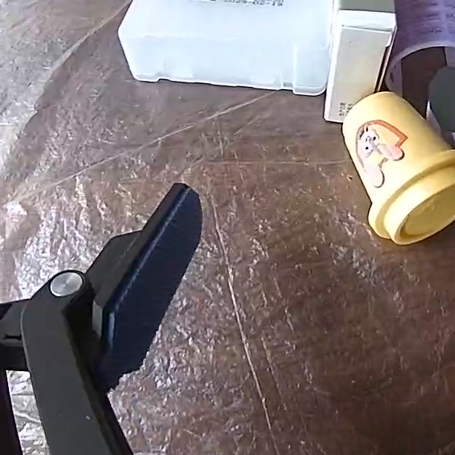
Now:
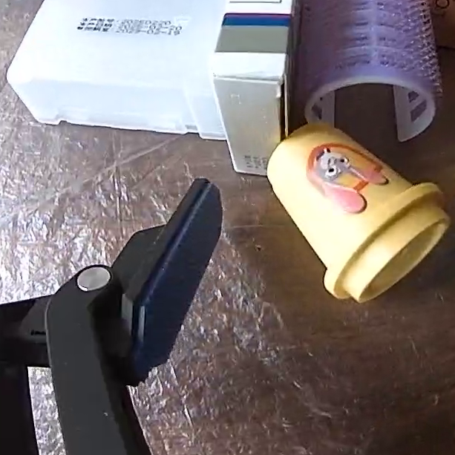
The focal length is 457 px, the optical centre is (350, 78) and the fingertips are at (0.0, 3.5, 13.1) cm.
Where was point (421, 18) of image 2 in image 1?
out of view
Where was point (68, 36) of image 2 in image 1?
[178, 3]
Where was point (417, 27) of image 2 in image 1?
out of view
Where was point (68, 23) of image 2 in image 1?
out of view
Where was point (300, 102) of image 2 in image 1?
[391, 59]
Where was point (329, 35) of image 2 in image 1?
[404, 12]
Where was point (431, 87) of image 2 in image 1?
out of view
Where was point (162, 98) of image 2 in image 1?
[269, 55]
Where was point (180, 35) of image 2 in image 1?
[283, 6]
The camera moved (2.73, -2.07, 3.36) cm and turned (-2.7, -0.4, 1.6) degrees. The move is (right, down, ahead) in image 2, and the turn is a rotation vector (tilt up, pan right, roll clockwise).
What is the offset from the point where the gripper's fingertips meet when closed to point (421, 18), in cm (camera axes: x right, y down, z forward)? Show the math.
In image 1: out of view, so can't triangulate
Estimated depth ≈ 13.8 cm
Right of the camera = (x - centre x) * depth / focal length = (421 - 350) * 13.8 / 457 = 2.1 cm
Down from the camera = (y - centre y) * depth / focal length = (18 - 78) * 13.8 / 457 = -1.8 cm
Offset = (right, down, depth) - fingertips = (2.1, -1.8, 13.8) - (0.0, 3.5, 13.1) = (2.1, -5.3, 0.7) cm
Would the fingertips close on that exact spot? no
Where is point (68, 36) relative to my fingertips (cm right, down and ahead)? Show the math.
In image 1: (178, 3)
Lens distortion: too large to triangulate
Estimated depth ≈ 12.9 cm
Right of the camera ≈ -9.2 cm
Down from the camera ≈ -1.4 cm
Offset = (right, down, depth) - fingertips = (-9.2, -1.4, 12.9) - (0.0, 3.5, 13.1) = (-9.2, -4.9, -0.2) cm
Would the fingertips close on that exact spot? no
